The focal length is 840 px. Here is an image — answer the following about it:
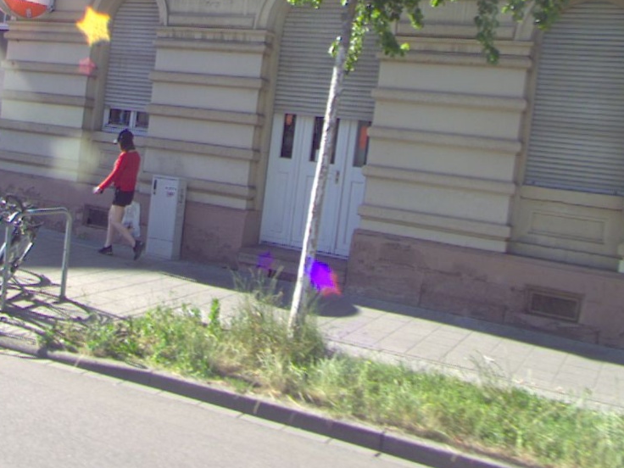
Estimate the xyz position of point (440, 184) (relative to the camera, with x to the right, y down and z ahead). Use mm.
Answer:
(1395, -549, 9762)

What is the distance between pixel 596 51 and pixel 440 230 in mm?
2478

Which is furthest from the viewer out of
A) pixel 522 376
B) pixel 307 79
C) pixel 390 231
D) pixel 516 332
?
pixel 307 79

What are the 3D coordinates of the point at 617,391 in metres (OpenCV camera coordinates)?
(2.43, 1.21, 7.47)

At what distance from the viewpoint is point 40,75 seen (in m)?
11.9

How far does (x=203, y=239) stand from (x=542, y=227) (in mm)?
4044

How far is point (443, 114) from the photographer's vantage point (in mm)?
9742

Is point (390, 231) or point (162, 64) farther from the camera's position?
point (162, 64)

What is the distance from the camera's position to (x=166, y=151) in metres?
11.1

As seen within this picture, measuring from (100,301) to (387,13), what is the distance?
12.3ft

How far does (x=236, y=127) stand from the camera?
10726 millimetres

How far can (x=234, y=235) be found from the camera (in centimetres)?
1067

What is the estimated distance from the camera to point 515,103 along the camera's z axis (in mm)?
9429

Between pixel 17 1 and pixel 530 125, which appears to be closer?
pixel 530 125

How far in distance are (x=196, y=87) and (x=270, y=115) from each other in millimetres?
1064

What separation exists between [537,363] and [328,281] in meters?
2.82

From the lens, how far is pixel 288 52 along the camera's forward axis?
10.8 meters

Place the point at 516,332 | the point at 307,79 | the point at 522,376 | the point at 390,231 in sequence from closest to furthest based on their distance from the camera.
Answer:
the point at 522,376
the point at 516,332
the point at 390,231
the point at 307,79

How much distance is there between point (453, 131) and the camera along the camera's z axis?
9740 mm

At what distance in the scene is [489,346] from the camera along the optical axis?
8461mm

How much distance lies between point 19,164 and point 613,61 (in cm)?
807

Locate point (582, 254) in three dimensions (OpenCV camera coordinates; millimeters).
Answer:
(2798, 183, 9487)

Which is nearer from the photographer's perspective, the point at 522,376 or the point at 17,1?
the point at 522,376
